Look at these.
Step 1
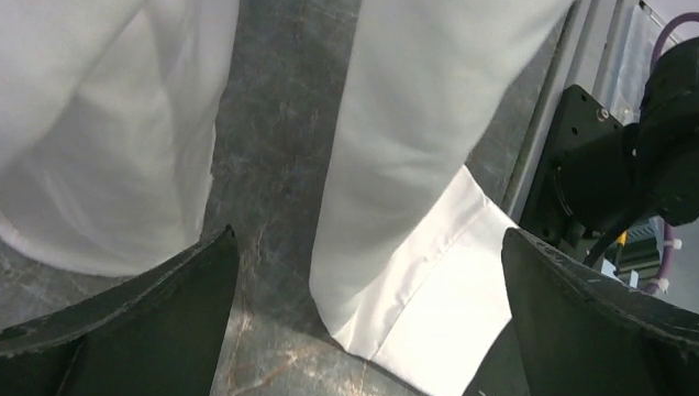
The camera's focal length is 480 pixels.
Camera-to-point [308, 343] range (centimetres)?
~23.3 centimeters
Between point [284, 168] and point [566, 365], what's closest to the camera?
point [566, 365]
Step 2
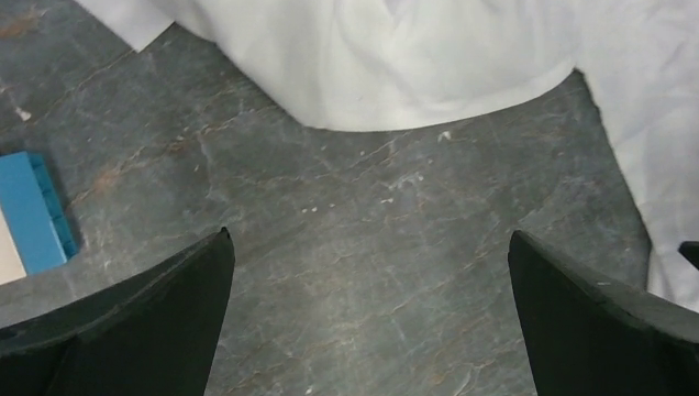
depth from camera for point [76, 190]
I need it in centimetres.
~29.6 centimeters
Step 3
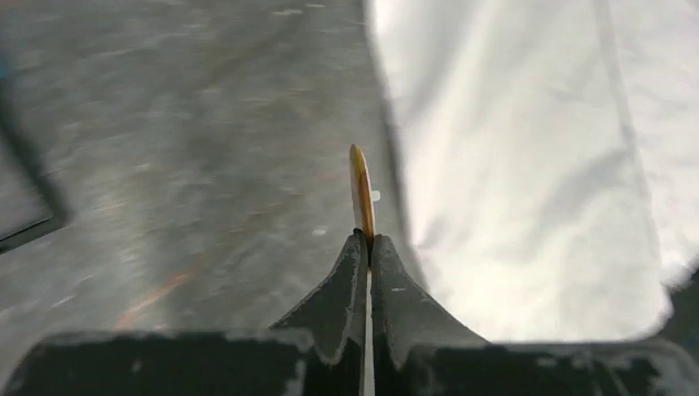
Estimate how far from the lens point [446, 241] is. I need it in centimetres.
~32.4 centimeters
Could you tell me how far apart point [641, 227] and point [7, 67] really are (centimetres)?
~43.9 centimeters
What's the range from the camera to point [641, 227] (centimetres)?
~37.7 centimeters
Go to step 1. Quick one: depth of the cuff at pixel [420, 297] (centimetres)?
~24.9 centimeters
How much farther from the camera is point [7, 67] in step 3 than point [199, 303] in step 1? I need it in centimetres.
11.8 centimeters
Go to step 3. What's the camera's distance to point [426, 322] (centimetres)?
~8.0 centimeters
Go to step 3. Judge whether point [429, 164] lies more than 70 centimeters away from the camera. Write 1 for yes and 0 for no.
0
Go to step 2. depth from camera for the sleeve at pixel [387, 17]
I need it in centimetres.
~33.6 centimeters
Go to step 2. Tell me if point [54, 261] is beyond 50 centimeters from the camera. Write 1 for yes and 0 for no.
0
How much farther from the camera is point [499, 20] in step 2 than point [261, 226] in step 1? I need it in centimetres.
14.9 centimeters
